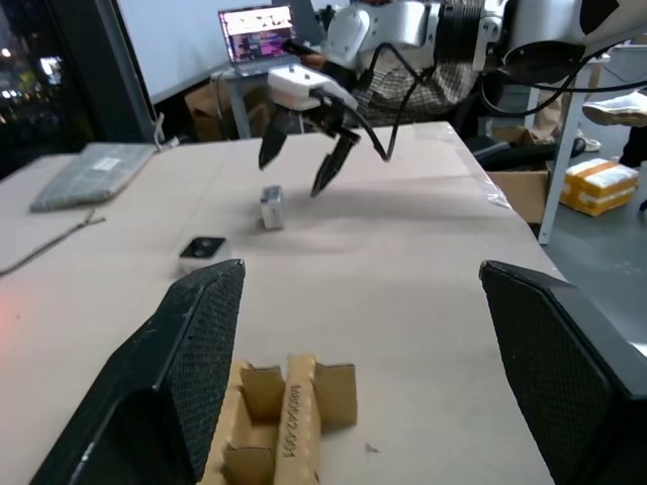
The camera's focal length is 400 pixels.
**Please tell me the depth of the surface at 60,217 as seen from the camera. [inches]**
Maybe 21.6in.

**I want to know how far the surface at 538,397 is from the camera. [inches]**
The surface at 538,397 sits about 3.0in away.

**How far is it from the surface at 546,263 over to the surface at 538,397, in inches?**
Straight line: 12.9in.

**Between the surface at 546,263 and the surface at 509,220, which is at greater depth?**
It's the surface at 509,220.

